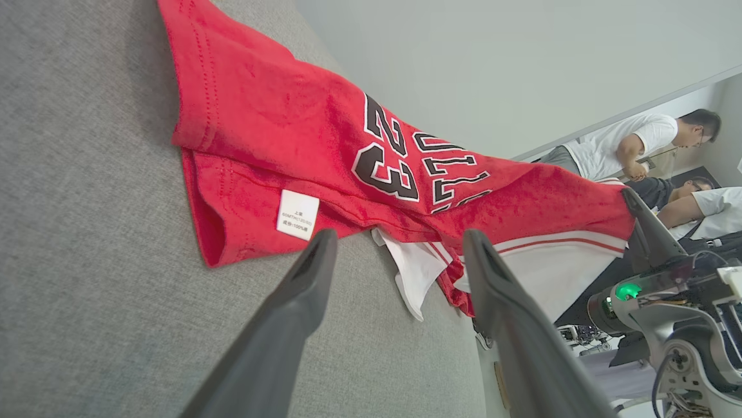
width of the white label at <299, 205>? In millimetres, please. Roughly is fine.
24
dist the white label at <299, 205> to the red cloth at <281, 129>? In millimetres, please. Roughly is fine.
48
